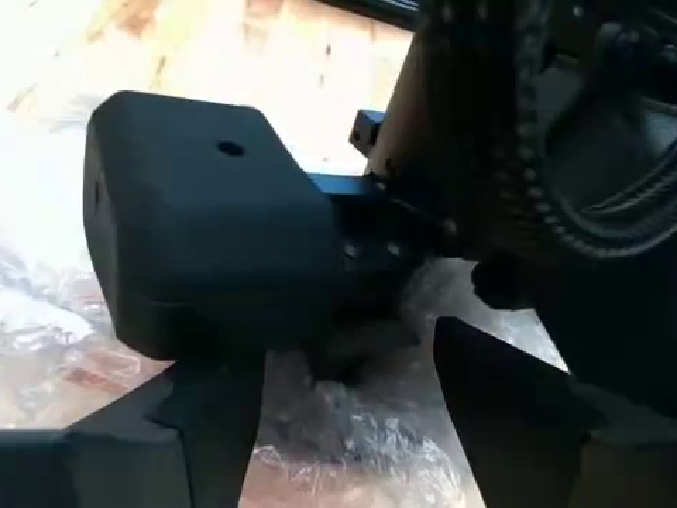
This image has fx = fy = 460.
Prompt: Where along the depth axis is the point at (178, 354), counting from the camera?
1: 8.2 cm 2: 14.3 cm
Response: 1

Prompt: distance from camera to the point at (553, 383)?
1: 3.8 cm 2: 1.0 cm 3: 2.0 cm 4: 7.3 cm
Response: 4

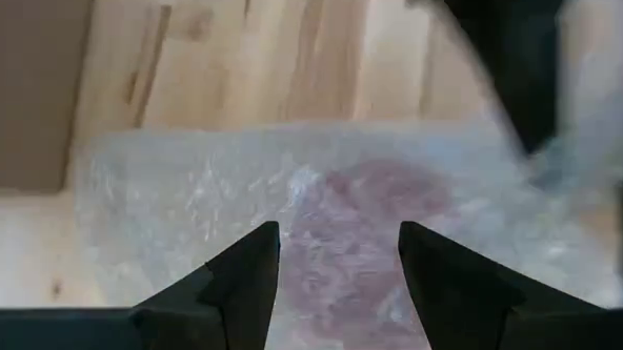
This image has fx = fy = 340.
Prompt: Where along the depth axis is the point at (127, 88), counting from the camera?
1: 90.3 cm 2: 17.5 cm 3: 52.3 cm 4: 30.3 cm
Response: 4

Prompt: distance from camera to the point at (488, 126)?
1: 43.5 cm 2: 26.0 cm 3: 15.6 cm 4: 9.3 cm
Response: 2

